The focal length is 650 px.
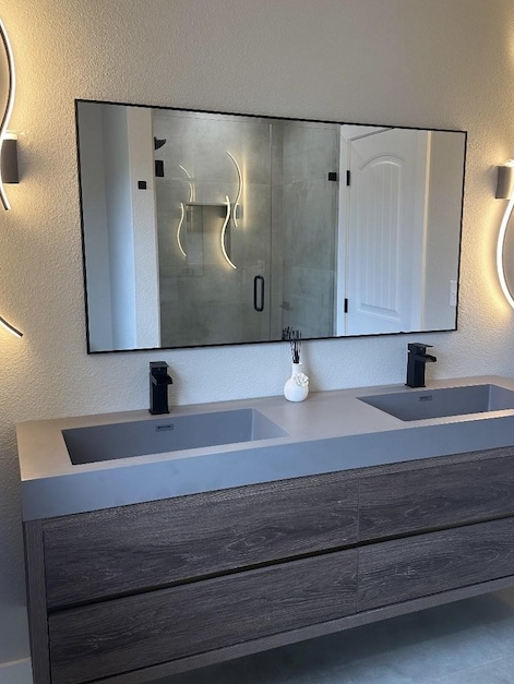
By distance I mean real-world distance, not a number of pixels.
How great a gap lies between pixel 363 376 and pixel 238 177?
2.97 feet

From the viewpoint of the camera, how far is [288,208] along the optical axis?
7.50 ft

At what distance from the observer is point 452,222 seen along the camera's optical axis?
255 centimetres

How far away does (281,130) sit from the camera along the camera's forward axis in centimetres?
224

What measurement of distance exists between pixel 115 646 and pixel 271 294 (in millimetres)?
1209

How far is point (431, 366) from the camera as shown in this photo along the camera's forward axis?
2617mm

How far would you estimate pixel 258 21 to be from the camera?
216 cm

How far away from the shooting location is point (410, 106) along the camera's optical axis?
2.42 m

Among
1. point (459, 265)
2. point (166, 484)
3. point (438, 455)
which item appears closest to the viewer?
point (166, 484)

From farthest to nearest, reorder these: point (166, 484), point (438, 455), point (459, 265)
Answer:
point (459, 265) > point (438, 455) > point (166, 484)

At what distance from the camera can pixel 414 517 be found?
2073 mm

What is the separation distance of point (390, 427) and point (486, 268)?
3.30 feet

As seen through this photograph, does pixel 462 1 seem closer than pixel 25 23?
No

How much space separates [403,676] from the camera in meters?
2.25

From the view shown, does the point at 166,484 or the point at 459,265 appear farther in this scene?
the point at 459,265

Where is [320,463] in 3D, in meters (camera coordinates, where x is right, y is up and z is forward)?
(0.19, -0.36, 1.91)

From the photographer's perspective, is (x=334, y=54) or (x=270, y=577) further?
(x=334, y=54)

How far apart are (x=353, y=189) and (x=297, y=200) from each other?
236 mm

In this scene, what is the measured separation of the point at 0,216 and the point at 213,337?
0.77 meters

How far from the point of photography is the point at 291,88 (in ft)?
7.35

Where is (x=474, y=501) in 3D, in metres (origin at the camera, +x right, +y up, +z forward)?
(0.73, -0.54, 2.16)

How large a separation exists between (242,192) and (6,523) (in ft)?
4.34

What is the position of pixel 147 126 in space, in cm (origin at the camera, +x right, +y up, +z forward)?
(-35, 69, 208)
